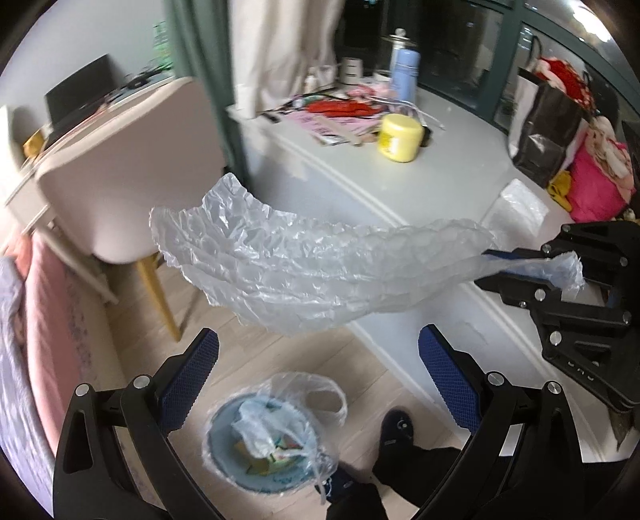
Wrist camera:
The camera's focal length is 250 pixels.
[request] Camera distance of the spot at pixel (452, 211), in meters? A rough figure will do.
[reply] Looks like 0.37 m.
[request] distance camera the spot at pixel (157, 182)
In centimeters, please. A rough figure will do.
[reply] Its depth is about 38 cm.
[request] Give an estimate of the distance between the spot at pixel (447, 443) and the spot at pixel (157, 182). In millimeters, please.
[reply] That's roughly 1136 mm.
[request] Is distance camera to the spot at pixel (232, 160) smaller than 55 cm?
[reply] No.
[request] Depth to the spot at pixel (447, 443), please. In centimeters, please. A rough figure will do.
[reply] About 61 cm from the camera.
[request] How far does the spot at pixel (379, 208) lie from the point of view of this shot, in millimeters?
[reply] Somewhere near 373 mm.
